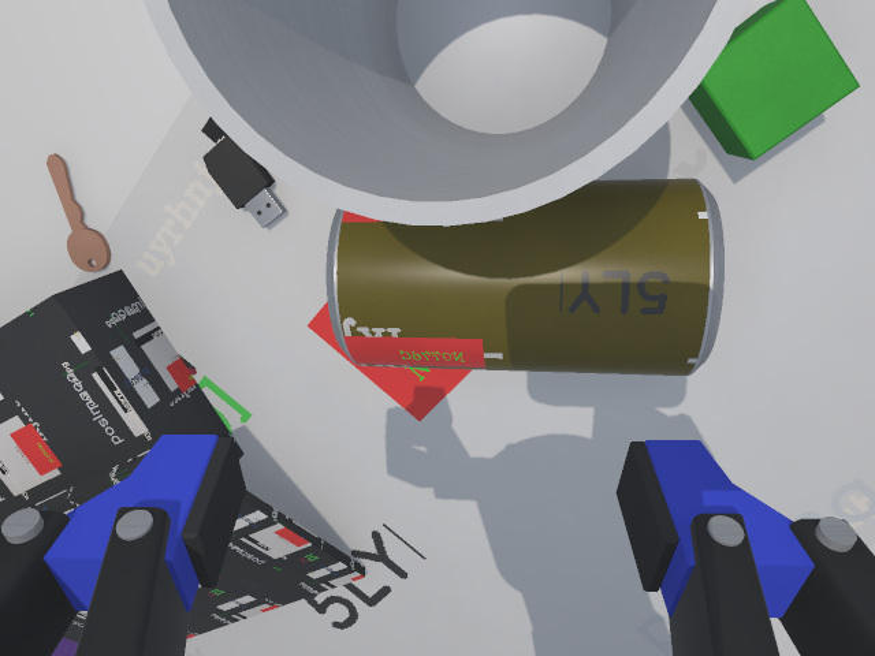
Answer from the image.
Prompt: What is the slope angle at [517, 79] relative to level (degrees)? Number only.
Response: 0

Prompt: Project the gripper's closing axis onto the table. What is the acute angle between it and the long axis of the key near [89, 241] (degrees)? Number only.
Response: 68

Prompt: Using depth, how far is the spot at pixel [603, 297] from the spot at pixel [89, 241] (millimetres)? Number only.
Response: 228

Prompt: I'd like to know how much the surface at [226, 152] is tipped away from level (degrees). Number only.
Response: 6

